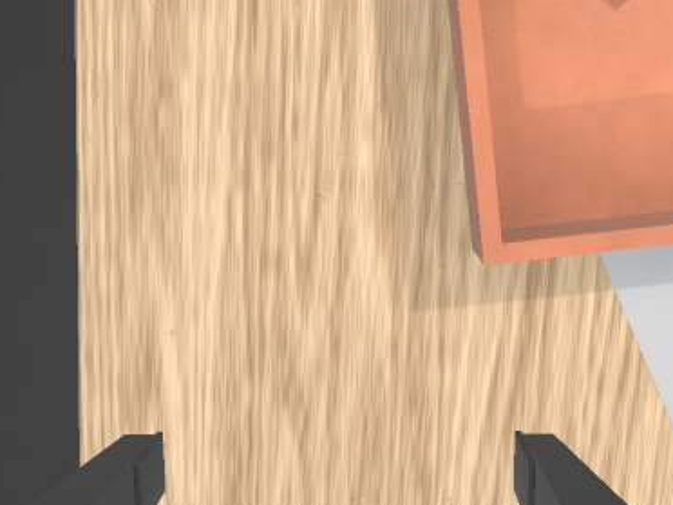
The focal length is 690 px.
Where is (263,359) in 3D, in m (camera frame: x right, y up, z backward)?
(-0.032, -0.047, -0.307)

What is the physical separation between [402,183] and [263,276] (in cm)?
7.2

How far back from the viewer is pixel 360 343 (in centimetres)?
30.3

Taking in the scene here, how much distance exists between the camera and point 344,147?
289 millimetres

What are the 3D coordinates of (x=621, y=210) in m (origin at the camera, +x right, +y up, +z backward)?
(0.119, 0.017, -0.281)

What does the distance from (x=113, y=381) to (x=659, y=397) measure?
24.1 centimetres

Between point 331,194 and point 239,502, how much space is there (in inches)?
5.75

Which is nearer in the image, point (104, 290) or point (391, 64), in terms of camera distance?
point (391, 64)

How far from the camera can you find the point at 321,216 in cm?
29.4

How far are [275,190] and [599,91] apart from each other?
0.461 ft

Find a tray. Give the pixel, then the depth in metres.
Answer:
(646,67), 0.270 metres

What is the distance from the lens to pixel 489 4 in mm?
271

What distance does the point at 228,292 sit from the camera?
11.93 inches

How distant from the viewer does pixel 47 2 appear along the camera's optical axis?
103.5cm

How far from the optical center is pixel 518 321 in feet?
0.970

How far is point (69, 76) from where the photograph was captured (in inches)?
41.40
